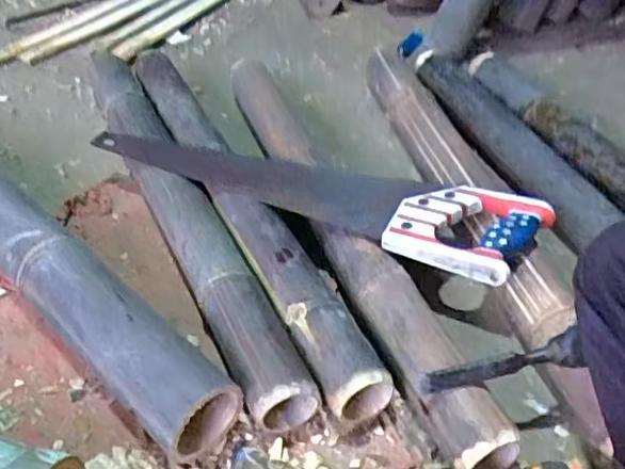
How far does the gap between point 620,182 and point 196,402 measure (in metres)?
0.52

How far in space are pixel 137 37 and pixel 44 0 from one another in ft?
0.96

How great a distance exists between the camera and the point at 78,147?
2.835 ft

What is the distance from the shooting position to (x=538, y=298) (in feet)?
1.94

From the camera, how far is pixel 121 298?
562 mm

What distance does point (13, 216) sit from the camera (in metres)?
0.64

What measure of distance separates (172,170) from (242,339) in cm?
24.6

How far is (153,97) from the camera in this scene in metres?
0.88

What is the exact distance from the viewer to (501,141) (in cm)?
78.1

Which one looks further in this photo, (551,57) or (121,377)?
(551,57)

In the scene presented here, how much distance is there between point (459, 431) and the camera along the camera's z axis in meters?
0.51

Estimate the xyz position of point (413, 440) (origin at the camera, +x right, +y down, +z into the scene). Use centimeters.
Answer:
(8.5, 17.4, 54.7)

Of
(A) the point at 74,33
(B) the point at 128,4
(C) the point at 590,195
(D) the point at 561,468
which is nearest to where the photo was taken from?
(D) the point at 561,468

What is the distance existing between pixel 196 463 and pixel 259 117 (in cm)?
46.8

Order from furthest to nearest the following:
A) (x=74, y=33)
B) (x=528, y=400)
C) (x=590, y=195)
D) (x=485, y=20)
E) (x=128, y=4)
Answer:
(x=128, y=4)
(x=74, y=33)
(x=485, y=20)
(x=590, y=195)
(x=528, y=400)

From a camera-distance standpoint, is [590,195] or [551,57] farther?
[551,57]

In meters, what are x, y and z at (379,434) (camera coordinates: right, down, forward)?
(0.056, 0.169, 0.548)

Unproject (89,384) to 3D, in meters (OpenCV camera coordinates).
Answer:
(-0.200, 0.134, 0.582)

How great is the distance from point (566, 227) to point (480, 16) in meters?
0.42

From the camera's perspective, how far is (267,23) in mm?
1177

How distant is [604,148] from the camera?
745 mm

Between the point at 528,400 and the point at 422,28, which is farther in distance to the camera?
the point at 422,28

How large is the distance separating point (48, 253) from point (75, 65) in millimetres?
540
